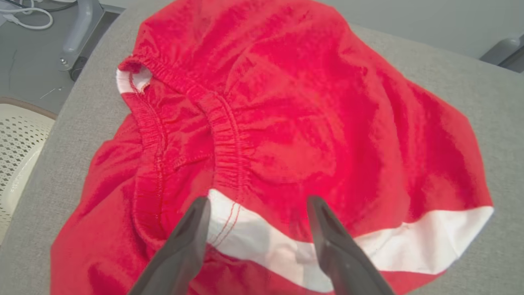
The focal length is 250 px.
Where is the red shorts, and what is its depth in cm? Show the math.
Pixel: (294, 95)
Edge pixels: (88, 174), (485, 174)
Size in the image = 485 − 88 = 397 px
Real size ≈ 26.3 cm
Depth = focal length × real size / size in the image = 250 × 26.3 / 397 = 16.6 cm
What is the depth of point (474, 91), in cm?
27.0
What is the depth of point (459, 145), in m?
0.164
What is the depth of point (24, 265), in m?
0.171
